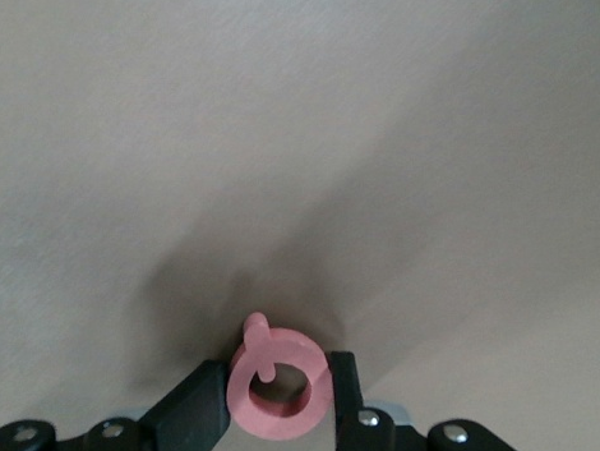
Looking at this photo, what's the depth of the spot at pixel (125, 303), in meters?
0.151 m

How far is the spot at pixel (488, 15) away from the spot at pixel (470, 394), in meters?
0.123 m

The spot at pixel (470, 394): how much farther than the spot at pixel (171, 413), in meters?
0.050 m

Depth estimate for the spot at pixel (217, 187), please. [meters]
0.146 m

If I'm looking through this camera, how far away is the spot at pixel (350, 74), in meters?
0.142 m

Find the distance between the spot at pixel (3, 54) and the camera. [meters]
0.131 m

